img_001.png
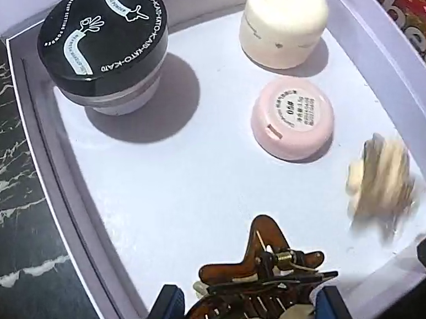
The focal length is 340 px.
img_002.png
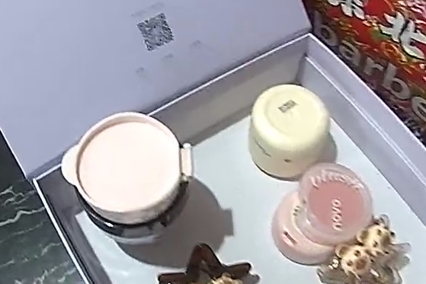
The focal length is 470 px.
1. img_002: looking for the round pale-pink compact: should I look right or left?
right
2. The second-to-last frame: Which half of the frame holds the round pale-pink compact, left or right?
right
